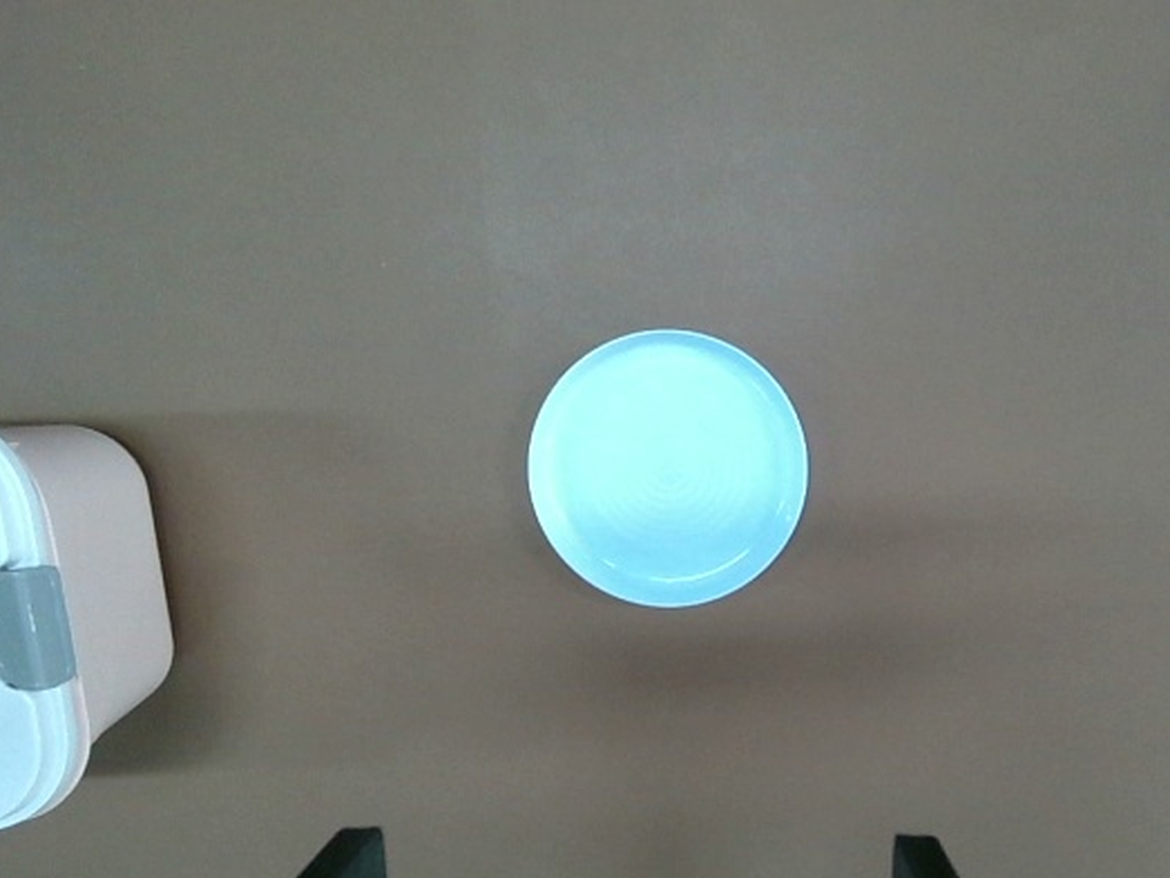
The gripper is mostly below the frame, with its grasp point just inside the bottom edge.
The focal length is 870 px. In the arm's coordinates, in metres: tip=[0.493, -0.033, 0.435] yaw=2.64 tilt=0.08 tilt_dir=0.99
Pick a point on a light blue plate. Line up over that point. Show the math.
Light blue plate: at (668, 468)
Going straight down, the gripper lands at: (686, 505)
Error right in the image ≈ -0.011 m
Error up in the image ≈ 0.025 m
Image right, in the arm's axes = (cos(yaw), sin(yaw)) = (cos(2.64), sin(2.64)) = (-0.877, 0.481)
Image up, in the arm's axes = (-sin(yaw), cos(yaw)) = (-0.481, -0.877)
Move = error right · image right + error up · image up = -0.011 · (-0.877, 0.481) + 0.025 · (-0.481, -0.877) = (-0.002, -0.027) m
Goal = tip + move = (0.493, -0.033) + (-0.002, -0.027) = (0.491, -0.060) m
Length of the move = √((-0.002)² + (-0.027)²) = 0.027 m
Lined up before moving (within 0.02 m)? 0.027 ≥ 0.02, so no
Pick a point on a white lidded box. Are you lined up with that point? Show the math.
White lidded box: at (54, 626)
Going straight down, the gripper lands at: (686, 505)
Error right in the image ≈ -0.333 m
Error up in the image ≈ -0.040 m
Image right, in the arm's axes = (cos(yaw), sin(yaw)) = (cos(2.64), sin(2.64)) = (-0.877, 0.481)
Image up, in the arm's axes = (-sin(yaw), cos(yaw)) = (-0.481, -0.877)
Move = error right · image right + error up · image up = -0.333 · (-0.877, 0.481) + (-0.040) · (-0.481, -0.877) = (0.311, -0.125) m
Goal = tip + move = (0.493, -0.033) + (0.311, -0.125) = (0.804, -0.158) m
Length of the move = √(0.311² + (-0.125)²) = 0.335 m
Lined up (within 0.02 m)? 0.335 ≥ 0.02, so no
